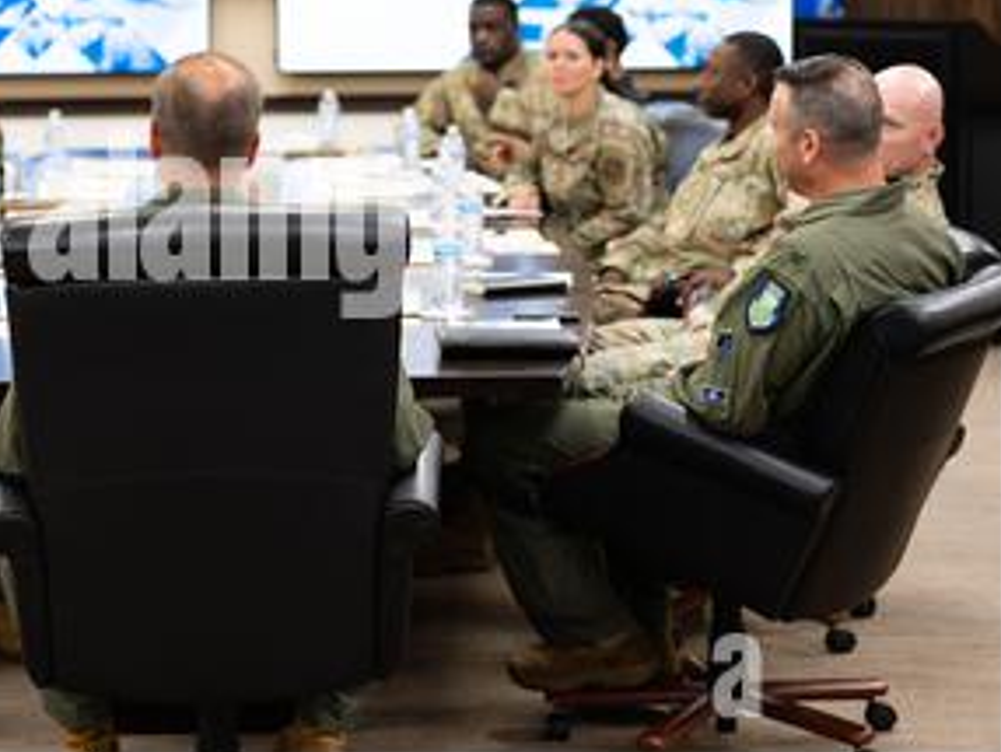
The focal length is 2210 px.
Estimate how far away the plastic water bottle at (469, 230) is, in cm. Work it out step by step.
Endpoints: (471, 189), (471, 263)
True size ≈ 16.3 cm
Size in pixels = 263 - 189 = 74 px
Distance from the camera = focal length * true size / size in pixels = 2210 * 16.3 / 74 = 486.8 cm
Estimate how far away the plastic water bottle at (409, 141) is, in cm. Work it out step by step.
Endpoints: (409, 107), (410, 168)
True size ≈ 19.5 cm
Size in pixels = sqrt((410 - 409)^2 + (168 - 107)^2) = 61 px
Distance from the camera = focal length * true size / size in pixels = 2210 * 19.5 / 61 = 706.5 cm
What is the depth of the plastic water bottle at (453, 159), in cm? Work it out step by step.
Endpoints: (452, 125), (451, 190)
True size ≈ 15.8 cm
Size in pixels = sqrt((452 - 451)^2 + (190 - 125)^2) = 65 px
Distance from the camera = focal length * true size / size in pixels = 2210 * 15.8 / 65 = 537.2 cm
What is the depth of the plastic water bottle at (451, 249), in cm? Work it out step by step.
Endpoints: (450, 194), (449, 317)
True size ≈ 22.4 cm
Size in pixels = sqrt((450 - 449)^2 + (317 - 194)^2) = 123 px
Distance from the camera = focal length * true size / size in pixels = 2210 * 22.4 / 123 = 402.5 cm
